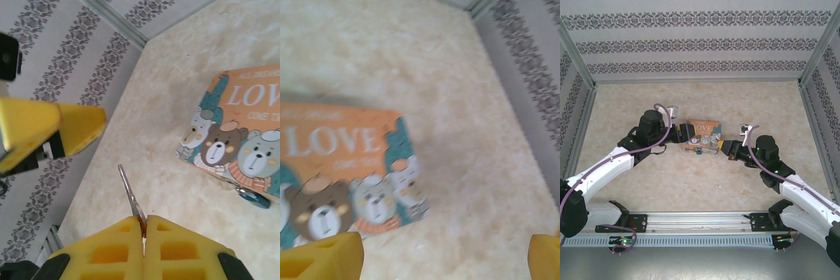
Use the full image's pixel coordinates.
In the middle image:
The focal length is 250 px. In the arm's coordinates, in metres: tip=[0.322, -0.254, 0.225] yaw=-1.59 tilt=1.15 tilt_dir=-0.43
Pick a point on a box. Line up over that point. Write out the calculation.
Box: at (327, 165)
Where the gripper would land: (290, 276)
Offset right in the picture ≈ -0.013 m, after correcting for the viewing angle (in raw pixels, the point is right of the landing spot)
Offset up in the picture ≈ 0.083 m
Picture right, in the arm's axes = (cos(yaw), sin(yaw)) = (cos(-1.59), sin(-1.59)) = (-0.019, -1.000)
Picture up, in the arm's axes = (-sin(yaw), cos(yaw)) = (1.000, -0.019)
Move = offset right * picture right + offset up * picture up = -0.013 * (-0.019, -1.000) + 0.083 * (1.000, -0.019) = (0.083, 0.011) m
Target = tip + move = (0.322, -0.254) + (0.083, 0.011) = (0.405, -0.243) m
Length of the move = sqrt(0.083^2 + 0.011^2) = 0.084 m
Already lined up (within 0.02 m)? 0.084 >= 0.02, so no
